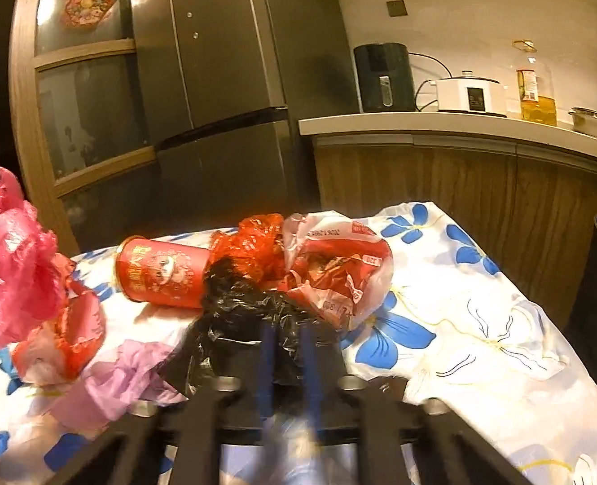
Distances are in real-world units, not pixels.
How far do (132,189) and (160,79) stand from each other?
52.4 cm

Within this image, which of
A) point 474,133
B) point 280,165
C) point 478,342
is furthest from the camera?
point 280,165

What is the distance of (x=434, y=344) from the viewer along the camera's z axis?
16.9 centimetres

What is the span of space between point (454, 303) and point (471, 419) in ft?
0.385

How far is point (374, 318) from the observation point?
20.1 centimetres

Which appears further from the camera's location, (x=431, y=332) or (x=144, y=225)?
(x=144, y=225)

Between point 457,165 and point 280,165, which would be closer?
point 457,165

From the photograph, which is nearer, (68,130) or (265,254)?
(265,254)

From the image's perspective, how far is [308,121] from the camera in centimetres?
79.3

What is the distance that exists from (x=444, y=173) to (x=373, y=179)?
215 millimetres

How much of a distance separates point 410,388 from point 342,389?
3.62 inches

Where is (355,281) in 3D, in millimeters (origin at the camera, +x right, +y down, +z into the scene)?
(36, 25, 173)

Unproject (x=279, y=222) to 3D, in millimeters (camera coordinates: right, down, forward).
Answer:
(-18, -19, 258)

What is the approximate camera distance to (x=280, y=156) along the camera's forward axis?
77.0cm

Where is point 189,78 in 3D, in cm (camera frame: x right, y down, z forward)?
(-37.4, -58.7, 80.2)

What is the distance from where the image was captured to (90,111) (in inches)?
34.53

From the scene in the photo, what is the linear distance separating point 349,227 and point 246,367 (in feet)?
0.429

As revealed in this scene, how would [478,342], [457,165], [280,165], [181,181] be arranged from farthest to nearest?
[181,181] → [280,165] → [457,165] → [478,342]

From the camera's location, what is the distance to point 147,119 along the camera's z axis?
1.033m

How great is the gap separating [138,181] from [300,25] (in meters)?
0.971

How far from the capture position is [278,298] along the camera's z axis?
0.136 m

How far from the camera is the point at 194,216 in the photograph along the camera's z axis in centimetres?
111.3

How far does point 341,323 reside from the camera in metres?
0.167
